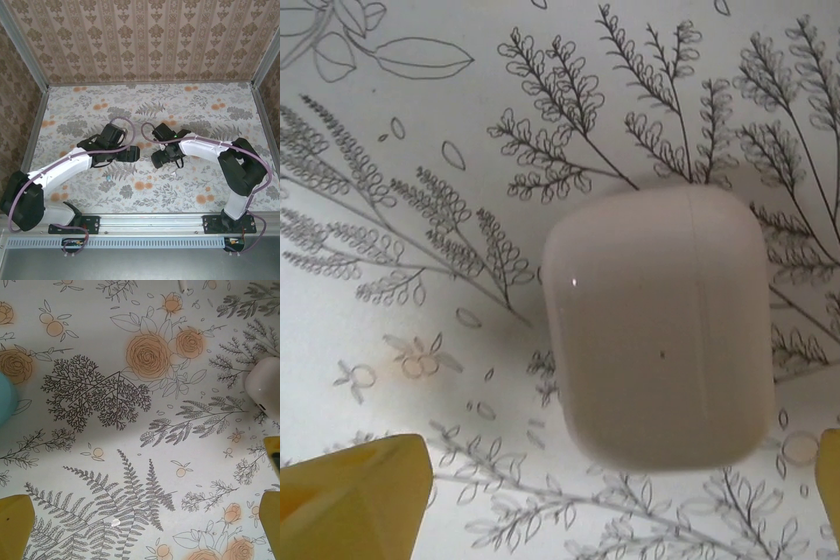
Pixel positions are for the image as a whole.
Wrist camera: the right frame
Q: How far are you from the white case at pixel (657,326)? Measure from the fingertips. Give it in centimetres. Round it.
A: That's about 3 cm.
